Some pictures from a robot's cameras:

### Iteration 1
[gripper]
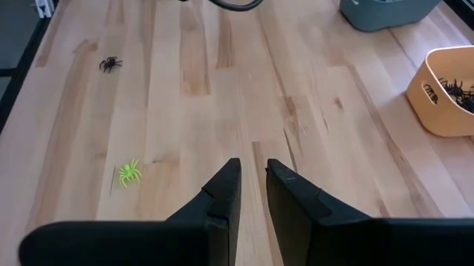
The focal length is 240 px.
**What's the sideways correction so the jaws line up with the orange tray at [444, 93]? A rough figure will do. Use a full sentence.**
The left/right displacement of the orange tray at [444, 93] relative to the tool tip is 219 millimetres to the right.


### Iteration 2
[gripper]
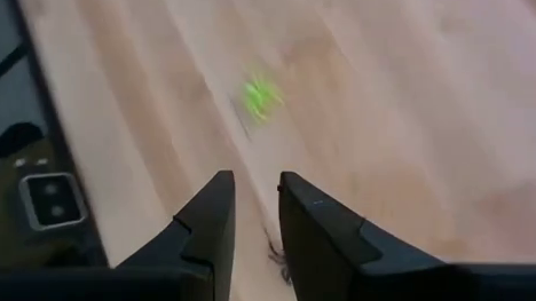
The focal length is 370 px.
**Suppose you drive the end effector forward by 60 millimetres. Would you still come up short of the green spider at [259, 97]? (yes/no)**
Yes.


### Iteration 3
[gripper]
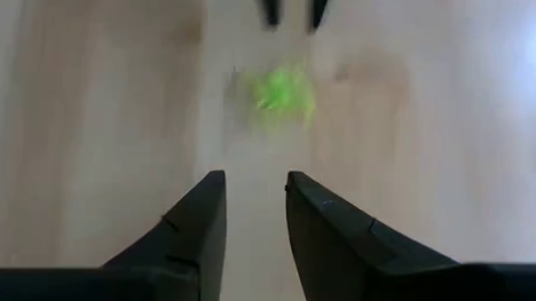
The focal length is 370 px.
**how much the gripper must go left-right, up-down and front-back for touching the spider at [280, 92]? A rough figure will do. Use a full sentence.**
The TCP reaches the spider at [280, 92] after a tool-frame translation of 9 millimetres to the right, 18 millimetres up and 50 millimetres forward.

